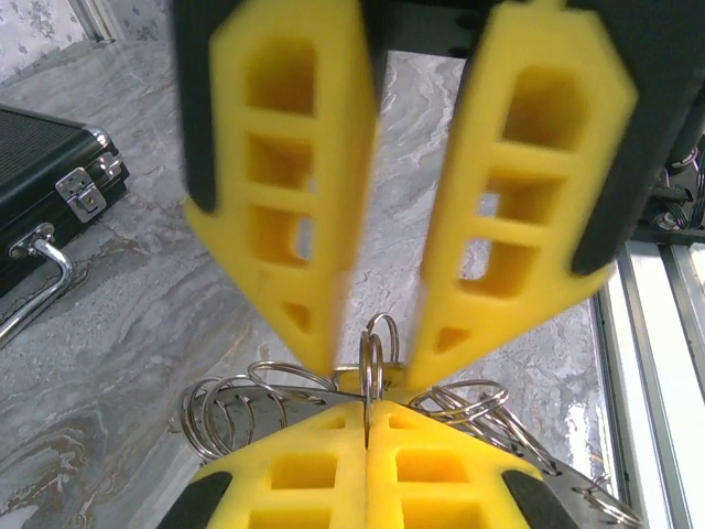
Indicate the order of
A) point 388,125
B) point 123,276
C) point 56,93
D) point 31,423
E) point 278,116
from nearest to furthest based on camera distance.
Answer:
point 278,116 → point 31,423 → point 123,276 → point 388,125 → point 56,93

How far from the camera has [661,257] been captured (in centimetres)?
29.9

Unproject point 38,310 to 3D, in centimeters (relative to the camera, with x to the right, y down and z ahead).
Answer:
(-22.9, 3.2, 30.6)

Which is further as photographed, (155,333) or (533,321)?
(155,333)

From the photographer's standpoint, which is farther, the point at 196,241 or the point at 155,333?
the point at 196,241

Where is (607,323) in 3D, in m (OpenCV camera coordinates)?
(0.156, 0.036, 0.268)

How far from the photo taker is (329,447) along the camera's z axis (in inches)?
2.81

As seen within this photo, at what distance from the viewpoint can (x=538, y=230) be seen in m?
0.06

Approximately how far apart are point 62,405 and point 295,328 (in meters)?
0.26

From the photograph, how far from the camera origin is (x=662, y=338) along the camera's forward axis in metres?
0.26

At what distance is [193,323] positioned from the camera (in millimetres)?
293

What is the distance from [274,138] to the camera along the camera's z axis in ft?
0.21

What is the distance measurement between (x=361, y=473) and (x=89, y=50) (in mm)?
786

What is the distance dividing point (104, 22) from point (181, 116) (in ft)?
2.83

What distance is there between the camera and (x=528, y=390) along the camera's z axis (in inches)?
9.59

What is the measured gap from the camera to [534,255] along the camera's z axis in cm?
6.5

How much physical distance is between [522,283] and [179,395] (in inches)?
9.64
